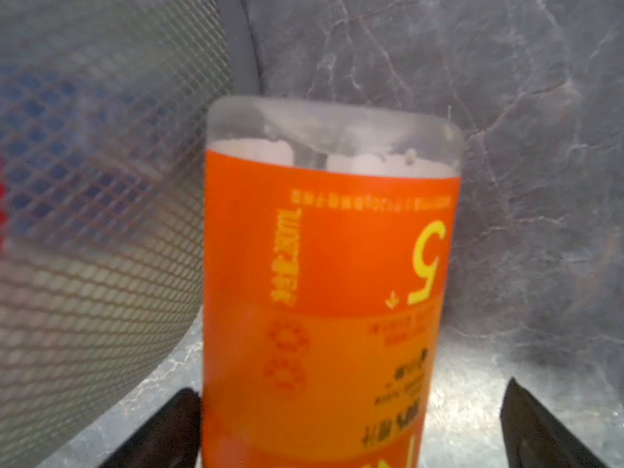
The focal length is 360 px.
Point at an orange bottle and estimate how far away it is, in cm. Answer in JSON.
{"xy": [332, 184], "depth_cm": 6.0}
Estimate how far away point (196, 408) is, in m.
0.091
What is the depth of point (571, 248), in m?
0.101
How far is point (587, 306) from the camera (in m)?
0.102
